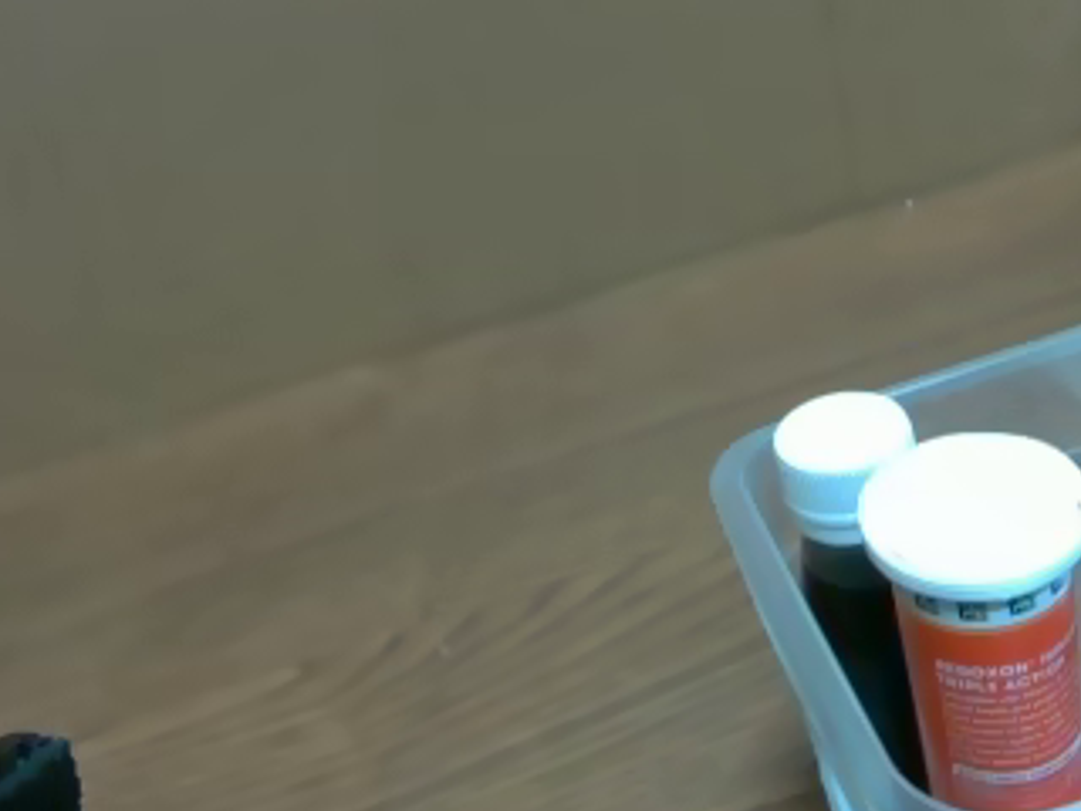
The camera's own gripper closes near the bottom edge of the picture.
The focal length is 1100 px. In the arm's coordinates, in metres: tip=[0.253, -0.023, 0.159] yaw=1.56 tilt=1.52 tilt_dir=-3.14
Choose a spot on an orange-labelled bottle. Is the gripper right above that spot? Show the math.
Orange-labelled bottle: pixel (988, 640)
Going straight down, the gripper lands: below the picture
Gap right in the picture: about 0.047 m
Gap up in the picture: about 0.054 m
Picture right, in the arm's axes = (cos(yaw), sin(yaw)) = (cos(1.56), sin(1.56)) = (0.011, 1.000)
Picture up, in the arm's axes = (-sin(yaw), cos(yaw)) = (-1.000, 0.011)
Move = gap right * picture right + gap up * picture up = 0.047 * (0.011, 1.000) + 0.054 * (-1.000, 0.011) = (-0.053, 0.048) m
Target = tip + move = (0.253, -0.023) + (-0.053, 0.048) = (0.200, 0.025) m
Distance to move = sqrt((-0.053)^2 + 0.048^2) = 0.072 m
Lined up (within 0.02 m)? 0.072 >= 0.02, so no
